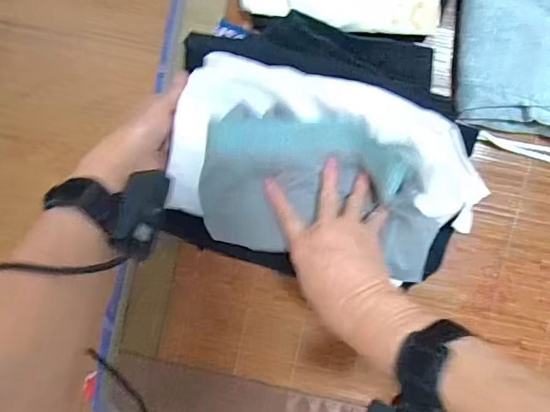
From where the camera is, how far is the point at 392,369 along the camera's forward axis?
349mm

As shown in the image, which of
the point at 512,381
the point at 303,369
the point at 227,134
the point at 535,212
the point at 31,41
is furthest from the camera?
the point at 31,41

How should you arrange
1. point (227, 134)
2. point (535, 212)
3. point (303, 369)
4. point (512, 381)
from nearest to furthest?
point (512, 381) → point (227, 134) → point (535, 212) → point (303, 369)

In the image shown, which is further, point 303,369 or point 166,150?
point 303,369

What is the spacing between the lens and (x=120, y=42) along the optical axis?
117.4 cm

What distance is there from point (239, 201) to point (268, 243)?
0.05 metres

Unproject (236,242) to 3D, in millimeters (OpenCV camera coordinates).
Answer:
(-37, 35, 483)

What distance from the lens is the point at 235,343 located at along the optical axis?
583 mm

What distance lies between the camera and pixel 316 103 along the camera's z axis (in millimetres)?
440

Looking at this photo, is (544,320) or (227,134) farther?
(544,320)

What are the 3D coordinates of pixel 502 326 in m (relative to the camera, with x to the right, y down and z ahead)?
(0.268, 0.142, 0.542)

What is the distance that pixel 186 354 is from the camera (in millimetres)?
587

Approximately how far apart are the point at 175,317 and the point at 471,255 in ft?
1.17

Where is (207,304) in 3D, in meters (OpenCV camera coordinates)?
(-0.078, 0.117, 0.586)

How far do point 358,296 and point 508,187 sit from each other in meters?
0.26

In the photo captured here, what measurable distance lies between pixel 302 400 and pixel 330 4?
0.45 metres

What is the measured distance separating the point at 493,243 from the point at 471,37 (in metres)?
0.23

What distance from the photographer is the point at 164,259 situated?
578mm

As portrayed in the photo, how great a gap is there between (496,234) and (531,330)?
0.406 feet

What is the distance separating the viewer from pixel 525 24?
17.93 inches

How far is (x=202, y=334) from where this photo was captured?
1.922 ft

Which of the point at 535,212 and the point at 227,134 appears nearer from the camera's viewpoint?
the point at 227,134

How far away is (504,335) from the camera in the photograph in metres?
0.54
